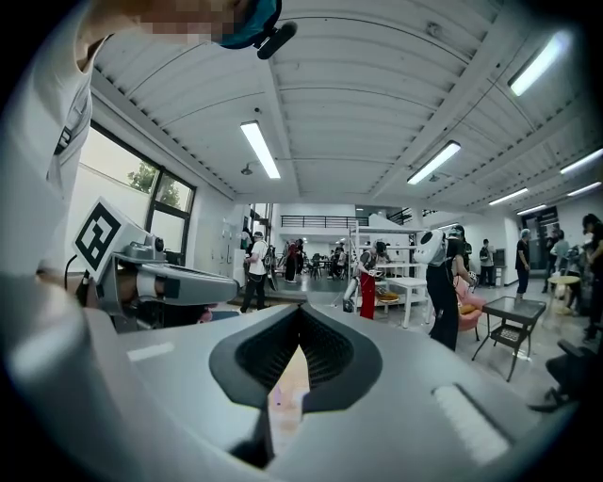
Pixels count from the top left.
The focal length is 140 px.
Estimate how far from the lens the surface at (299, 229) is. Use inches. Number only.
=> 192.3
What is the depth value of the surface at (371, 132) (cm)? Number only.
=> 161.2
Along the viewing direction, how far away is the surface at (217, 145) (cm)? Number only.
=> 192.5
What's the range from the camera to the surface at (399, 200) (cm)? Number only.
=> 352.6
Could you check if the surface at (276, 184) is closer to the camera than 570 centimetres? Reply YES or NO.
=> YES.
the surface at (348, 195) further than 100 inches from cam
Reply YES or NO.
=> YES.
